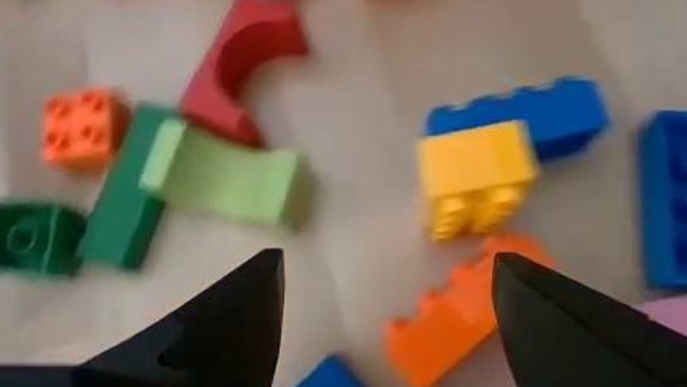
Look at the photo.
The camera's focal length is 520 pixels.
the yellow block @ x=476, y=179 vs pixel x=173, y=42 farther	pixel x=173, y=42
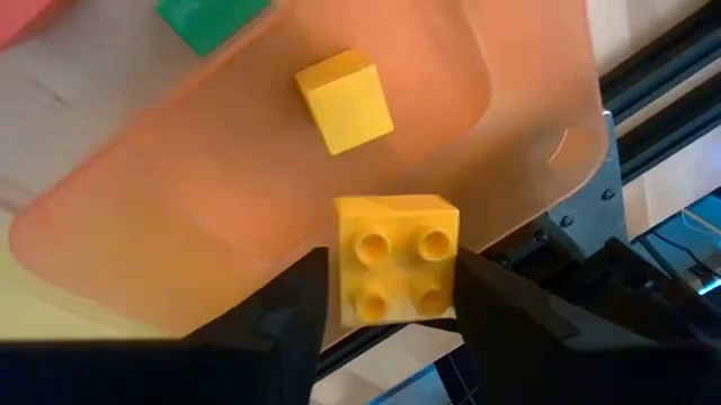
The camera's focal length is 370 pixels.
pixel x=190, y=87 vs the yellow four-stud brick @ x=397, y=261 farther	pixel x=190, y=87
